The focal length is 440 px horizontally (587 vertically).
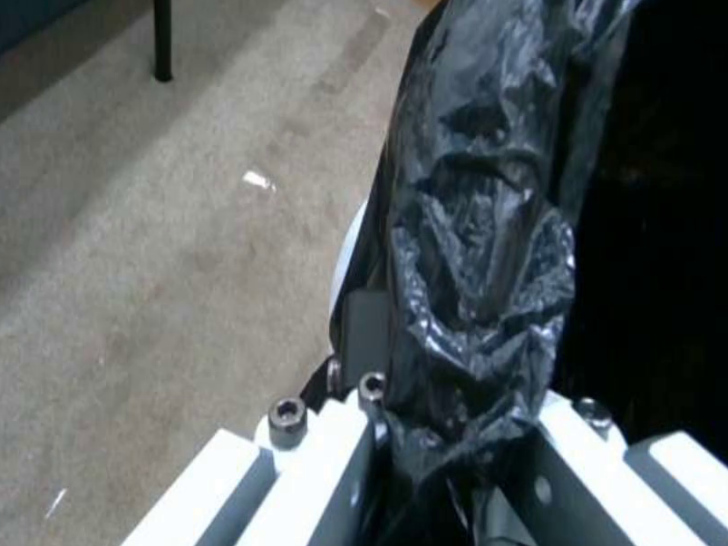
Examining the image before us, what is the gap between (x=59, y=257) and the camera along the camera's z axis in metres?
0.546

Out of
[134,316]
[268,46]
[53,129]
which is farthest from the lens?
[268,46]

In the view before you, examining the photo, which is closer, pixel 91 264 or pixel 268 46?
pixel 91 264

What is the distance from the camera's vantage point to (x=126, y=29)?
750 mm

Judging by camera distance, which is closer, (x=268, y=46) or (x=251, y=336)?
(x=251, y=336)

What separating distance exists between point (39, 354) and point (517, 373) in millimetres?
568

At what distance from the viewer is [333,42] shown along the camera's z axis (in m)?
0.932

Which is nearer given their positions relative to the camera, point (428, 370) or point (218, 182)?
point (428, 370)

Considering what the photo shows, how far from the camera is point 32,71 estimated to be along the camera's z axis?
0.648m

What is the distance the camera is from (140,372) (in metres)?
0.519

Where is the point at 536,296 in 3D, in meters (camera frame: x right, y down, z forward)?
(0.032, 0.003, 0.081)

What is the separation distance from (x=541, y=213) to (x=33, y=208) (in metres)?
0.659

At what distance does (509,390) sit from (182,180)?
655 mm

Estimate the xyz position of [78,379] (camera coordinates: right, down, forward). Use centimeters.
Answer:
(-31.9, 8.9, 49.3)

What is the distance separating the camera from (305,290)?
0.648 m

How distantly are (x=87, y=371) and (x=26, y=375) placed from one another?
0.187 feet

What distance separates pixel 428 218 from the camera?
0.282 feet

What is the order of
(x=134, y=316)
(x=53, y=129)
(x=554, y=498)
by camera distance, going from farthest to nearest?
1. (x=53, y=129)
2. (x=134, y=316)
3. (x=554, y=498)

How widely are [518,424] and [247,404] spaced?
0.507m

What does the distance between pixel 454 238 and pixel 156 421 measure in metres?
0.505

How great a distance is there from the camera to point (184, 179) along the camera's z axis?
0.658 m

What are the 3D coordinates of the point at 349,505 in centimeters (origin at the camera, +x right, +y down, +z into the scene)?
(-0.3, 3.2, 8.1)

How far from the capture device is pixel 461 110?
87 mm
